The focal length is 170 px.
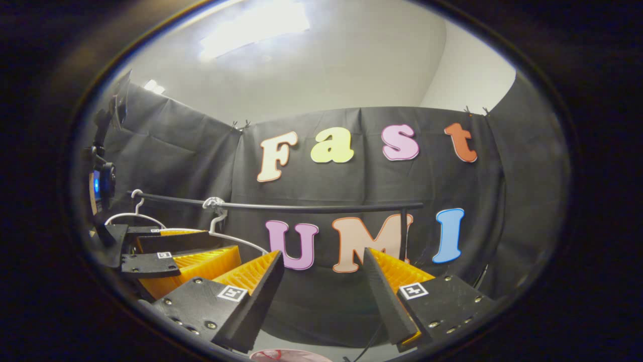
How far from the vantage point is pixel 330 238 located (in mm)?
693

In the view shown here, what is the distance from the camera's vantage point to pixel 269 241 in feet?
2.547

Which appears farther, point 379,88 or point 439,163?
point 379,88

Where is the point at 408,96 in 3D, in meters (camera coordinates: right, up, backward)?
(1.187, 1.382, -1.642)

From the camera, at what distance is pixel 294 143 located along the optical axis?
3.075 ft

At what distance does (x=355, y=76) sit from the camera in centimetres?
145.2

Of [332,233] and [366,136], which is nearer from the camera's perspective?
[332,233]

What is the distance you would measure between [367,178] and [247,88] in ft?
6.059

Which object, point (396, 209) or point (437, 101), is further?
point (437, 101)

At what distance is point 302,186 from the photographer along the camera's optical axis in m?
0.826

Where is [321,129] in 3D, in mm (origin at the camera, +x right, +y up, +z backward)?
(-3, 388, -931)

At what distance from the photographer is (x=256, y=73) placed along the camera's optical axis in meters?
1.304

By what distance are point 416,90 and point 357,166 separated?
1.823 metres

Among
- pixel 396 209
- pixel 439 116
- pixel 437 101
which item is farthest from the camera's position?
pixel 437 101

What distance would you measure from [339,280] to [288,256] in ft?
0.947

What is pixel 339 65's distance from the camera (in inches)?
52.20

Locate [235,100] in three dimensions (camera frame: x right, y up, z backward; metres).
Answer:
(-1.094, 1.200, -1.530)

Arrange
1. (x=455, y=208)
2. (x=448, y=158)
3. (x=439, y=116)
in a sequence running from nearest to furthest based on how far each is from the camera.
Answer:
1. (x=455, y=208)
2. (x=448, y=158)
3. (x=439, y=116)

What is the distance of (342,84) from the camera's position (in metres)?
1.568

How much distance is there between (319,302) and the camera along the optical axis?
577mm

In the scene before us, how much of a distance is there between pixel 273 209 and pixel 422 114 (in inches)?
39.84

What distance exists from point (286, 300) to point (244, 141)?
126.0 centimetres

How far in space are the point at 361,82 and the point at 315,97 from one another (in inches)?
25.38
